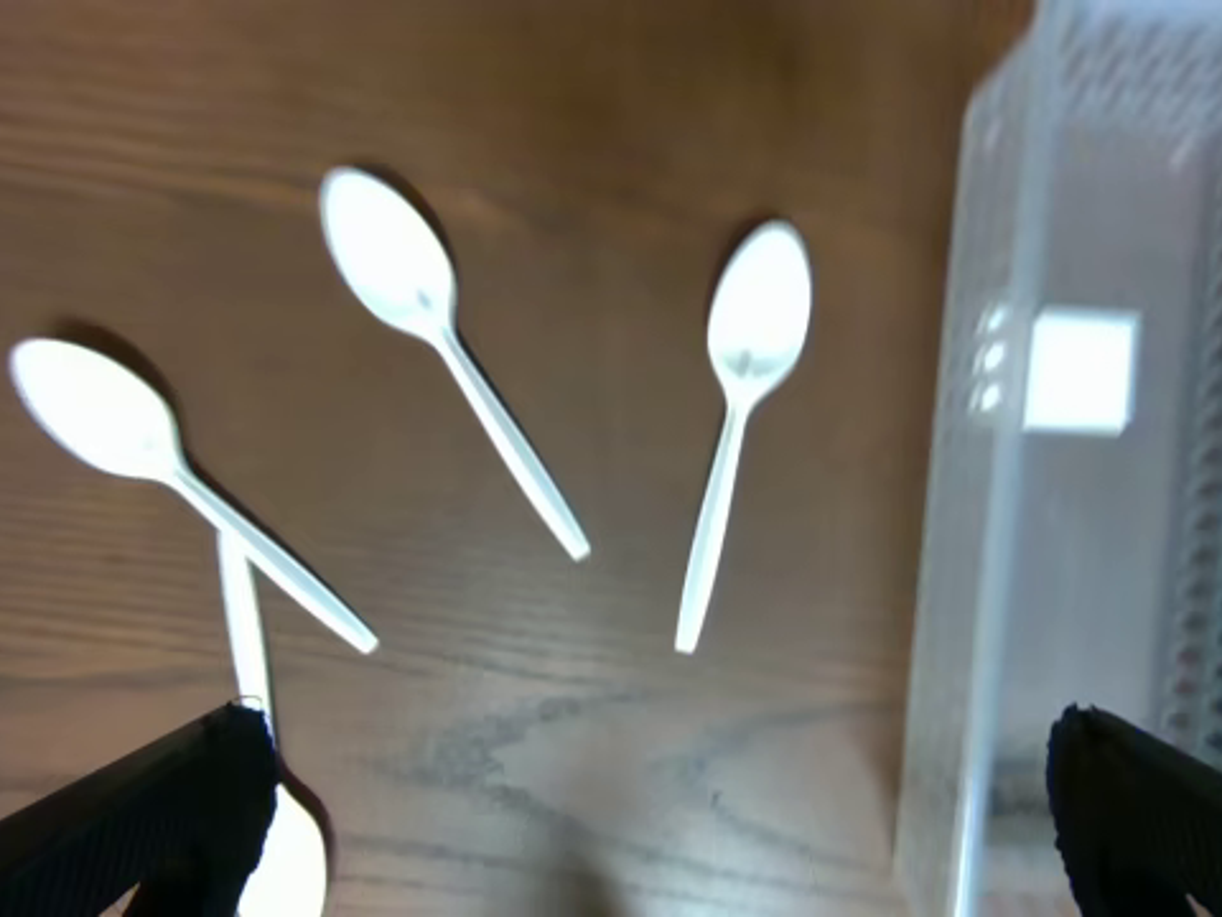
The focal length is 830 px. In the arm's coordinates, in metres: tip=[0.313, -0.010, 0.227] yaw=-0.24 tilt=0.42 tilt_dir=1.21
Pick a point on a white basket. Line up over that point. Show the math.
White basket: pixel (1210, 485)
Spot straight below the gripper: (621, 523)
Offset right in the image: about 0.231 m
Offset up in the image: about 0.018 m
Image right, in the arm's axes = (cos(yaw), sin(yaw)) = (cos(-0.24), sin(-0.24)) = (0.971, -0.238)
Image up, in the arm's axes = (-sin(yaw), cos(yaw)) = (0.238, 0.971)
Move = offset right * image right + offset up * image up = 0.231 * (0.971, -0.238) + 0.018 * (0.238, 0.971) = (0.229, -0.038) m
Target = tip + move = (0.313, -0.010) + (0.229, -0.038) = (0.542, -0.048) m
Distance to move = sqrt(0.229^2 + (-0.038)^2) = 0.232 m
Already lined up (within 0.02 m)? 0.232 >= 0.02, so no
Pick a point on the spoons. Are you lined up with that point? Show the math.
Spoons: pixel (752, 324)
Spot straight below the gripper: (621, 523)
Offset right in the image: about 0.050 m
Offset up in the image: about 0.078 m
Image right, in the arm's axes = (cos(yaw), sin(yaw)) = (cos(-0.24), sin(-0.24)) = (0.971, -0.238)
Image up, in the arm's axes = (-sin(yaw), cos(yaw)) = (0.238, 0.971)
Move = offset right * image right + offset up * image up = 0.050 * (0.971, -0.238) + 0.078 * (0.238, 0.971) = (0.067, 0.064) m
Target = tip + move = (0.313, -0.010) + (0.067, 0.064) = (0.380, 0.054) m
Distance to move = sqrt(0.067^2 + 0.064^2) = 0.093 m
Lined up (within 0.02 m)? 0.093 >= 0.02, so no
